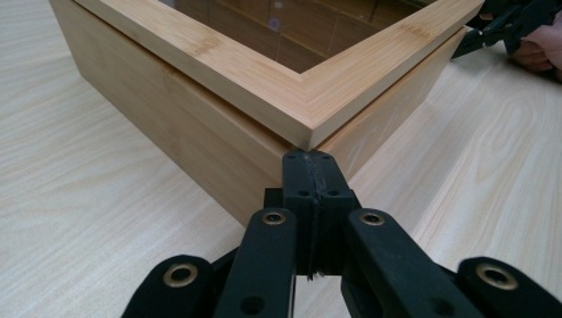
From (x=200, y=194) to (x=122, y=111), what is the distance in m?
0.097

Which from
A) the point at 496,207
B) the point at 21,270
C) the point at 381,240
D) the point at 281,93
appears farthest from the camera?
the point at 496,207

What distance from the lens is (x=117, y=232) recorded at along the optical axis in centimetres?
15.7

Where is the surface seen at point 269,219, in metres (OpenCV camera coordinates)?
(-0.003, 0.015, 0.072)

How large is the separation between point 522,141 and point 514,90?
101 millimetres

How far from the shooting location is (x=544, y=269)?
0.176 meters

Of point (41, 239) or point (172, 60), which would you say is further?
point (41, 239)

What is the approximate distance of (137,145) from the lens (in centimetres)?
20.1

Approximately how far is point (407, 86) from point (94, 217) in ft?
0.649

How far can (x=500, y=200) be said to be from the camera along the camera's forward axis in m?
0.210

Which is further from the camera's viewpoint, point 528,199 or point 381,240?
point 528,199

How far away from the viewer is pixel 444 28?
174 millimetres

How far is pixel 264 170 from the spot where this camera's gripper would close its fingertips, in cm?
1.7

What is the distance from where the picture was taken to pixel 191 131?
0.148 m

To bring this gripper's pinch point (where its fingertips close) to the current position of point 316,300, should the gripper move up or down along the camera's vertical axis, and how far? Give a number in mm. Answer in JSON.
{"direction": "down", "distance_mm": 65}

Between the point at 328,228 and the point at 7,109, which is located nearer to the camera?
the point at 328,228

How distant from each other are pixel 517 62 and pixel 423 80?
0.281 m

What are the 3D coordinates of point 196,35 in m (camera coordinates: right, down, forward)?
(-0.033, -0.049, 0.112)

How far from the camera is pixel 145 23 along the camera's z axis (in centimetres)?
11.5

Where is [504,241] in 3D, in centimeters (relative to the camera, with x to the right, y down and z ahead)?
(14.6, 5.4, 18.6)

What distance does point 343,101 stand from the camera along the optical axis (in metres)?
0.094

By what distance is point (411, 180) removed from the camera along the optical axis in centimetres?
21.2

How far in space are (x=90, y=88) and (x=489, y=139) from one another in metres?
0.350

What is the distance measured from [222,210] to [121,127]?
0.104 meters

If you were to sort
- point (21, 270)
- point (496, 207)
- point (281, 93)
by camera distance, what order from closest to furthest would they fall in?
point (281, 93), point (21, 270), point (496, 207)

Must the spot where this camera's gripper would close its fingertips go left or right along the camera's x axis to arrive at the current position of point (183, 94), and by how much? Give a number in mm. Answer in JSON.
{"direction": "left", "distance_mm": 52}

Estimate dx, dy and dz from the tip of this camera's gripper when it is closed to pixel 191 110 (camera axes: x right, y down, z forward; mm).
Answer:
(-50, -30, 17)
